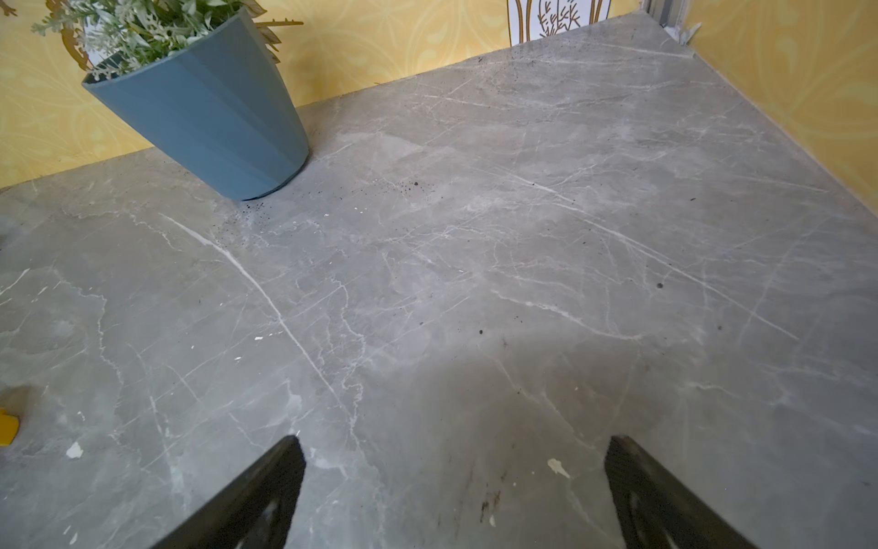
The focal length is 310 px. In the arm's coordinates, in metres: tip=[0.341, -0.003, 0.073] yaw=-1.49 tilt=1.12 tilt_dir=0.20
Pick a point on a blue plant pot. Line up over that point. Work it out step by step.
Blue plant pot: at (205, 109)
Spot straight below the gripper: (483, 480)
Error right in the image ≈ -0.203 m
Error up in the image ≈ 0.233 m
Image right, in the arm's axes = (cos(yaw), sin(yaw)) = (cos(-1.49), sin(-1.49)) = (0.081, -0.997)
Image up, in the arm's axes = (-sin(yaw), cos(yaw)) = (0.997, 0.081)
Move = error right × image right + error up × image up = -0.203 × (0.081, -0.997) + 0.233 × (0.997, 0.081) = (0.216, 0.221) m
Goal = tip + move = (0.341, -0.003) + (0.216, 0.221) = (0.557, 0.218) m
Distance to move = √(0.216² + 0.221²) = 0.309 m
Lined up before moving (within 0.02 m)? 0.309 ≥ 0.02, so no
